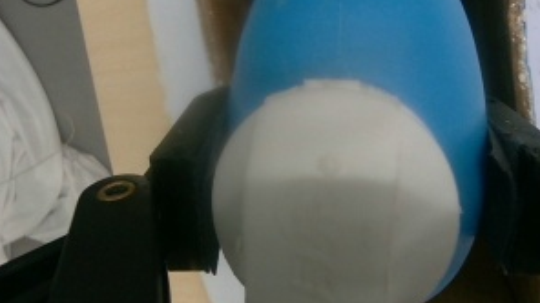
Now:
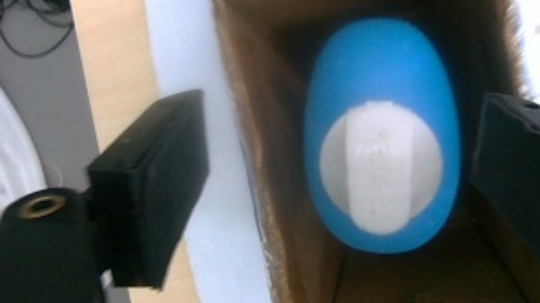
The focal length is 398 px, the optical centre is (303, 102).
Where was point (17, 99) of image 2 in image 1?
[28, 48]
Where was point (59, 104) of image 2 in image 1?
[69, 55]
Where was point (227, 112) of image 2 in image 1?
hidden
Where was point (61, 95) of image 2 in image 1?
[71, 46]
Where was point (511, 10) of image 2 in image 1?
out of view
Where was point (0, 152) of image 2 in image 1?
[14, 100]
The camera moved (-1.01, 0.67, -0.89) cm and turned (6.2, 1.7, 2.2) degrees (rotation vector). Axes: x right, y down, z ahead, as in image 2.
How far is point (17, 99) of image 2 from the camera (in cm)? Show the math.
In image 1: (28, 48)
Lens distortion: small
With the camera's turn undone = (28, 48) rotated by (-6.2, -1.7, -2.2) degrees = (11, 102)
Shift in x = 11 - 17 = -6 px, too small to triangulate
Depth by eye ≈ 118.0 cm
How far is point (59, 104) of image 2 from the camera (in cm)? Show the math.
In image 1: (69, 55)
Lens distortion: small
With the camera's turn undone = (69, 55) rotated by (-6.2, -1.7, -2.2) degrees = (53, 107)
Shift in x = 53 - 59 = -6 px, too small to triangulate
Depth by eye ≈ 115.0 cm
